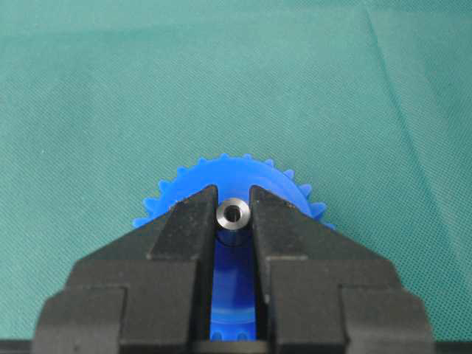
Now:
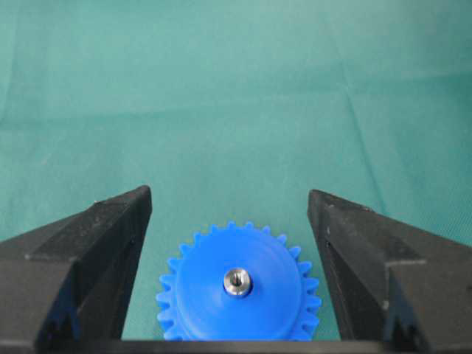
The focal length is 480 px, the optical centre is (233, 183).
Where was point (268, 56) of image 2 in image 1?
out of view
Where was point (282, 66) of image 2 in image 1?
out of view
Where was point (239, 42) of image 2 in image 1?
out of view
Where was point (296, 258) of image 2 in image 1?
[306, 197]
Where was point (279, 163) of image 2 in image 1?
[284, 89]
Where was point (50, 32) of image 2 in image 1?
out of view
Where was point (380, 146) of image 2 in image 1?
[405, 71]
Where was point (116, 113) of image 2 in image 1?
[88, 30]
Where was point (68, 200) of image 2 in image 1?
[27, 132]
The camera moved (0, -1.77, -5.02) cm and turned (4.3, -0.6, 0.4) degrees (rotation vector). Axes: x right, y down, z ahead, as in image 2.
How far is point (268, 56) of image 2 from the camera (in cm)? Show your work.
In image 1: out of view, so can't triangulate
Depth by eye ≈ 35.7 cm
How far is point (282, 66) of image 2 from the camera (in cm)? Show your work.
In image 1: out of view, so can't triangulate
Depth by eye ≈ 35.1 cm
